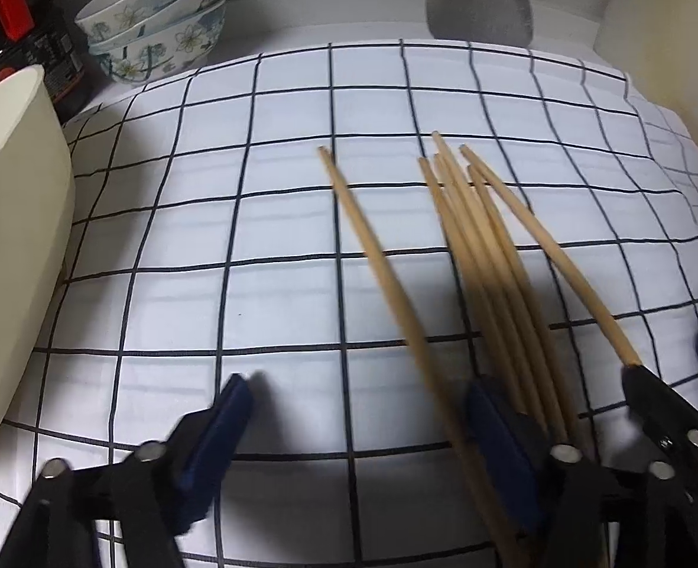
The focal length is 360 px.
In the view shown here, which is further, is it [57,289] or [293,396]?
[57,289]

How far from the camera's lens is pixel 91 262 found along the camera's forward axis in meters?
0.151

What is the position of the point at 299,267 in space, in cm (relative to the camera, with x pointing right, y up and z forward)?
(-2.0, 0.7, 14.7)

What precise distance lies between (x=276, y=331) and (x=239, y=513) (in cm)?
6.9

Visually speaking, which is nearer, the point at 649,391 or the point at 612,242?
the point at 649,391

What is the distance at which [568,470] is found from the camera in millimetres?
62

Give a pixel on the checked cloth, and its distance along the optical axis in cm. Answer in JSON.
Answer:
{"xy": [270, 223], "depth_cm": 15.9}

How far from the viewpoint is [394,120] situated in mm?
191

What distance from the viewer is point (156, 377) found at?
0.409ft

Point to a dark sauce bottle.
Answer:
(10, 34)

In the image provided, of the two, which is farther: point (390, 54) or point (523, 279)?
point (390, 54)

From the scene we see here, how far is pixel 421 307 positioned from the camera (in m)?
0.137

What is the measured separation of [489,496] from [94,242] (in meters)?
0.213

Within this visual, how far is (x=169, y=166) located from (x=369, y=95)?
123 mm

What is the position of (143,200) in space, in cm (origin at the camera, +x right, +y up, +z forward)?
(-11.1, 4.5, 17.0)

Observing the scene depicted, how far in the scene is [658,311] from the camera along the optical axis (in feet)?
0.426

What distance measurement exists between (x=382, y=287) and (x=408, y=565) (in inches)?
4.06

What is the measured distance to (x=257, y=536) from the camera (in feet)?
0.317

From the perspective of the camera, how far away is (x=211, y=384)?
124 millimetres
